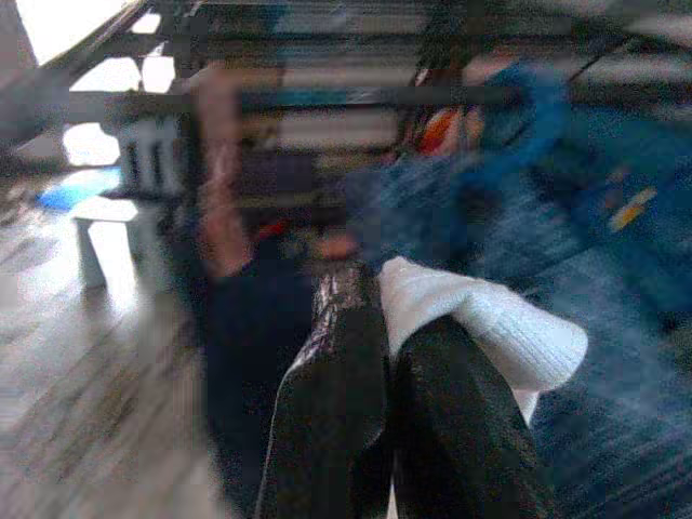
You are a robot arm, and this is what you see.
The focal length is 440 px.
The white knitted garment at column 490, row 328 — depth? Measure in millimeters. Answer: 70 millimeters
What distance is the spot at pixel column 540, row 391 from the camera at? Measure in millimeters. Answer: 71 millimeters
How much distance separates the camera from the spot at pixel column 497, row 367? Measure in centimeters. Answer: 7.1 centimeters
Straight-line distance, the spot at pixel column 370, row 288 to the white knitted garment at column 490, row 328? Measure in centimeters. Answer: 2.2 centimeters
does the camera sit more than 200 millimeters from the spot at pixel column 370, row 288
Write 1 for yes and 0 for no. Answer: 0
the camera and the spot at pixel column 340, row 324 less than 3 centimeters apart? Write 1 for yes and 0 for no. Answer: 0
